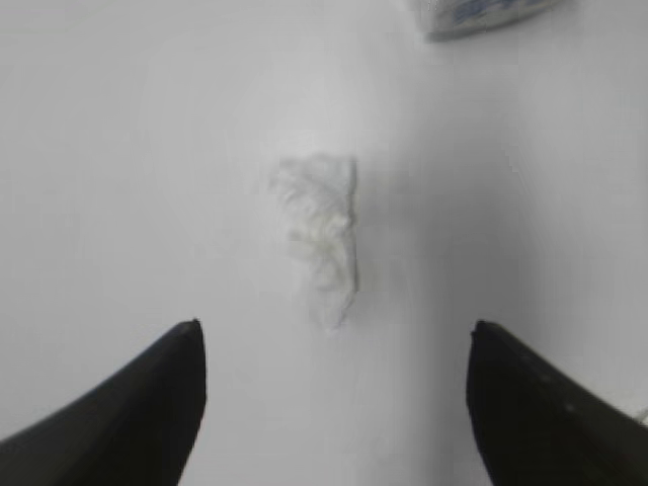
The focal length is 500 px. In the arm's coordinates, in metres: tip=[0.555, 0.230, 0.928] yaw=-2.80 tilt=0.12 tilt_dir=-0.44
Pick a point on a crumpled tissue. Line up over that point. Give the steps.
Crumpled tissue: at (319, 236)
Going straight down, the gripper lands at: (354, 212)
Error right in the picture ≈ -0.018 m
Error up in the picture ≈ -0.014 m
Picture right, in the arm's axes = (cos(yaw), sin(yaw)) = (cos(-2.80), sin(-2.80)) = (-0.942, -0.335)
Picture up, in the arm's axes = (-sin(yaw), cos(yaw)) = (0.335, -0.942)
Move = error right × picture right + error up × picture up = -0.018 × (-0.942, -0.335) + (-0.014) × (0.335, -0.942) = (0.012, 0.019) m
New position = tip + move = (0.555, 0.230) + (0.012, 0.019) = (0.567, 0.249) m
Length of the move = √(0.012² + 0.019²) = 0.022 m
Lined up before moving (within 0.02 m)? 0.022 ≥ 0.02, so no
